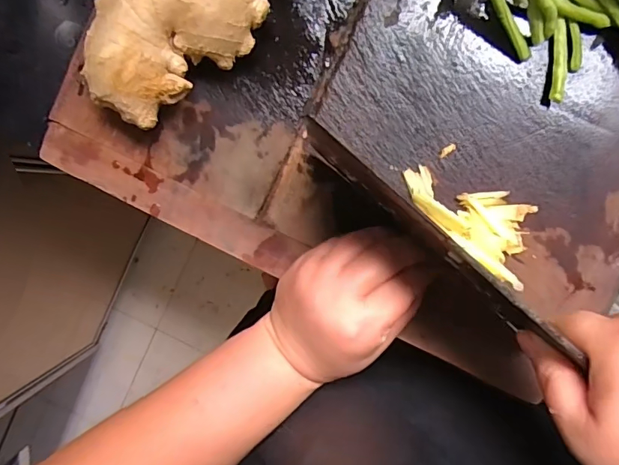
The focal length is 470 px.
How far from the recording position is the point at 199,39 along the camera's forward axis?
27.4 cm

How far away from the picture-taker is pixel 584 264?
1.009 ft

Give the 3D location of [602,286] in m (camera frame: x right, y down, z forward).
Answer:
(0.187, 0.034, 0.307)

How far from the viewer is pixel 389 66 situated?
1.001 feet

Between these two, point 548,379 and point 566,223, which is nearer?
point 548,379

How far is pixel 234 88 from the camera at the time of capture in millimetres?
305

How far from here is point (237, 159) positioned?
1.027ft

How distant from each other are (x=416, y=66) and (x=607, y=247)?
0.551ft

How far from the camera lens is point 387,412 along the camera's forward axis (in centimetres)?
27.3

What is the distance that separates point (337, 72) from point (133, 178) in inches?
6.10

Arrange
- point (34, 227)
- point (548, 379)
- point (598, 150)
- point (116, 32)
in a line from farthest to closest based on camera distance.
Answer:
1. point (34, 227)
2. point (598, 150)
3. point (116, 32)
4. point (548, 379)

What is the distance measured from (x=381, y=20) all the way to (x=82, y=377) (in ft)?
3.45

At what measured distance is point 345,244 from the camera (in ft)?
0.91

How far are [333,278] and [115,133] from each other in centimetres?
18.1

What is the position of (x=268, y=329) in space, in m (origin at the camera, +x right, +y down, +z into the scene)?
(-0.026, 0.062, 0.301)

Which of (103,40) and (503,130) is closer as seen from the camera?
(103,40)

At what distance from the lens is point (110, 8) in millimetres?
270

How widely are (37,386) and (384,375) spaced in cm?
81.5

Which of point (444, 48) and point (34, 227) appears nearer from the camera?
point (444, 48)

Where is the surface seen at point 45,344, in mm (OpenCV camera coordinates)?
(-484, 205, 856)

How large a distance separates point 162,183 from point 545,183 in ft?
0.82

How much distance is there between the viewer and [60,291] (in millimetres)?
849

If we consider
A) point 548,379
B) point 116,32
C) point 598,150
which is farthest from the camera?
point 598,150
